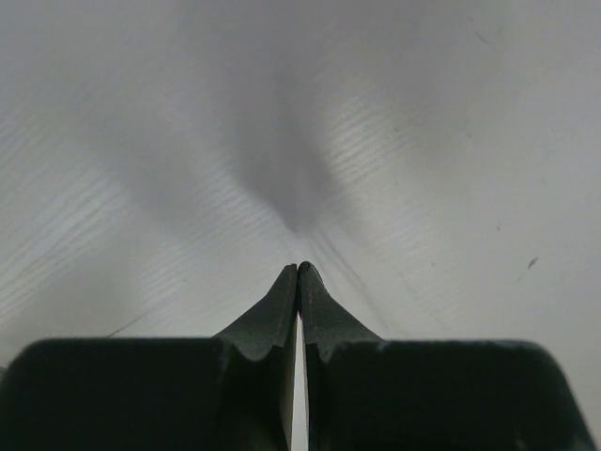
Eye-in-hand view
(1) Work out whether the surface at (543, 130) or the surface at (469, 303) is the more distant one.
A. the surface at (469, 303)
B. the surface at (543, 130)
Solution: A. the surface at (469, 303)
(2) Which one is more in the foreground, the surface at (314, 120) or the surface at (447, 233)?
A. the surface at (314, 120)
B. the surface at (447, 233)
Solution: A. the surface at (314, 120)
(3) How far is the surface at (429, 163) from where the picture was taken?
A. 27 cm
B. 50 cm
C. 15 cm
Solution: C. 15 cm
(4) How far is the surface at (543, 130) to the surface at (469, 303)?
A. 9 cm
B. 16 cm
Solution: A. 9 cm
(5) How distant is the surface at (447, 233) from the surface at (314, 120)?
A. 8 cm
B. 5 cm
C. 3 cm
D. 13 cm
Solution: A. 8 cm
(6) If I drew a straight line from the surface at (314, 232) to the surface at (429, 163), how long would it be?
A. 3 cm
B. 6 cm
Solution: B. 6 cm
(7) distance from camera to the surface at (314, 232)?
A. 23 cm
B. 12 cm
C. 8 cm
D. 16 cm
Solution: D. 16 cm
